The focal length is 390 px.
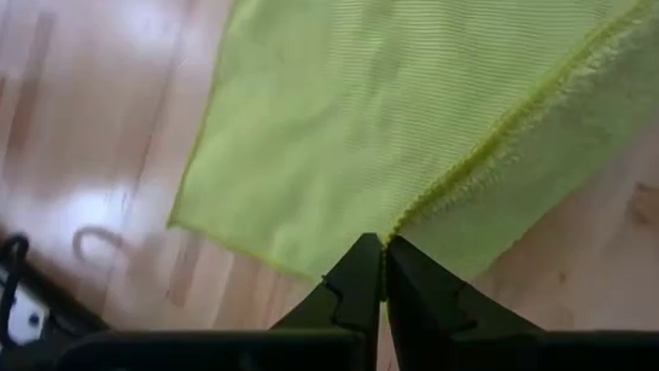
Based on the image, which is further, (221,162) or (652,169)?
(221,162)

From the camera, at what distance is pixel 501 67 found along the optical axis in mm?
182

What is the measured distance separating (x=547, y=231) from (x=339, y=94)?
0.411ft

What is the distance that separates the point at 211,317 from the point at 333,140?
140mm

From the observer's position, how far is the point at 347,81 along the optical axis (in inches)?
8.46

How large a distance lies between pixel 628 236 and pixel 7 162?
1.471 ft

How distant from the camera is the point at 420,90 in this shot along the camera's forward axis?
19.8 cm

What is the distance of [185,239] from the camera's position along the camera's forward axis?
264 mm

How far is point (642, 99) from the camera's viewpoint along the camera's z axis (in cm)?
15.4

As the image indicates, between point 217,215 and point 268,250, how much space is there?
43 millimetres

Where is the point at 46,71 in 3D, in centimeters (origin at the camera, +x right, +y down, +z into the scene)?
(-23.1, -9.3, 32.5)

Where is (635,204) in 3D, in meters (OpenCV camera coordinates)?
(0.131, 0.008, 0.160)

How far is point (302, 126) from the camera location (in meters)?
0.23

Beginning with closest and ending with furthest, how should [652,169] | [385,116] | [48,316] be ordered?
[652,169], [385,116], [48,316]

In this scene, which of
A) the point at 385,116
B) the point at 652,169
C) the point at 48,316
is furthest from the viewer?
the point at 48,316

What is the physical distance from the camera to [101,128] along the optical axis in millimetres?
298

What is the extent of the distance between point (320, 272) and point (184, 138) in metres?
0.13

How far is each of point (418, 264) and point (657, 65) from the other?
14.6 cm

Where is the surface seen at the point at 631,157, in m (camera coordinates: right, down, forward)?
(0.130, -0.012, 0.161)

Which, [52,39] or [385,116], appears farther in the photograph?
[52,39]

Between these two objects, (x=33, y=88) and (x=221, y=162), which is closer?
(x=221, y=162)

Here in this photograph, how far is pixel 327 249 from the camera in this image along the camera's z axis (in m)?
0.22

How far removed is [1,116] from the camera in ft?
1.15
